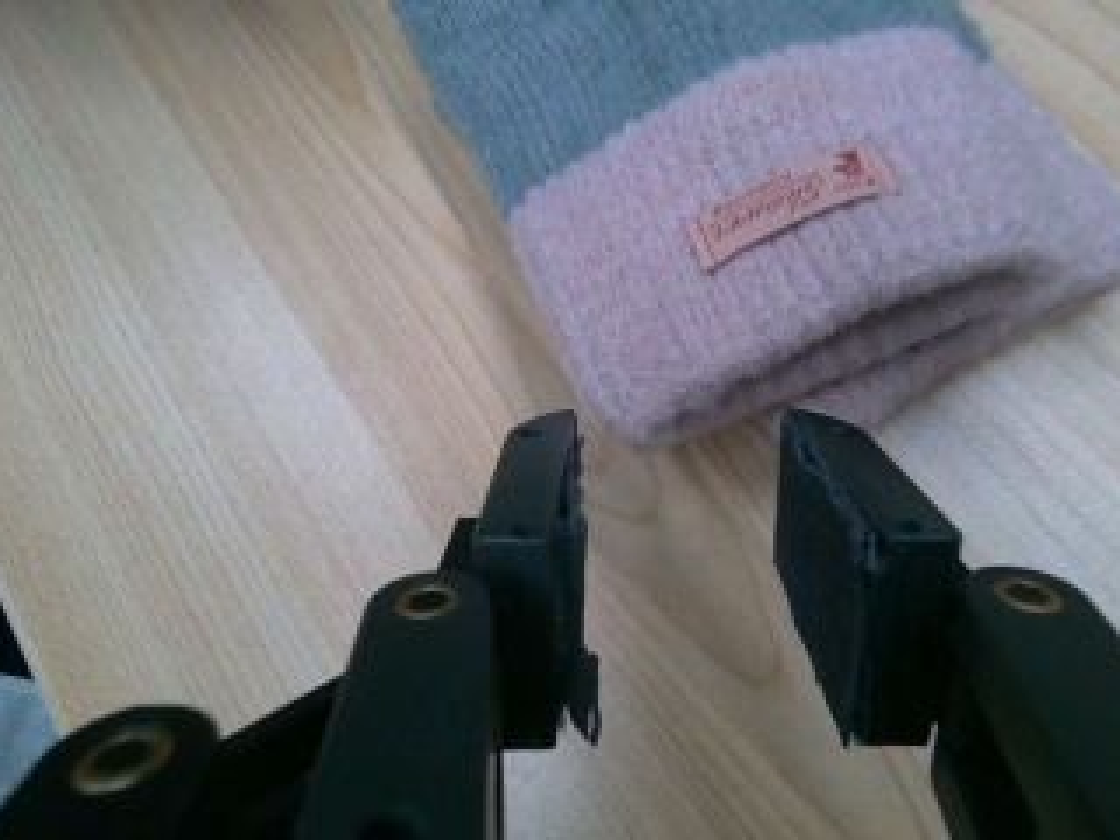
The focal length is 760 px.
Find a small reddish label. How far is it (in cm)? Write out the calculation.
Pixel: (841, 180)
Opposite edges: (695, 243), (885, 161)
Size in the image = √((885 − 695)² + (243 − 161)²) = 207 px
True size ≈ 3.1 cm
Depth = focal length × true size / size in the image = 760 × 3.1 / 207 = 11.4 cm
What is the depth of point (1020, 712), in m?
0.058
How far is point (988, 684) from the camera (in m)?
0.063
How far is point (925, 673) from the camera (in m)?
0.075
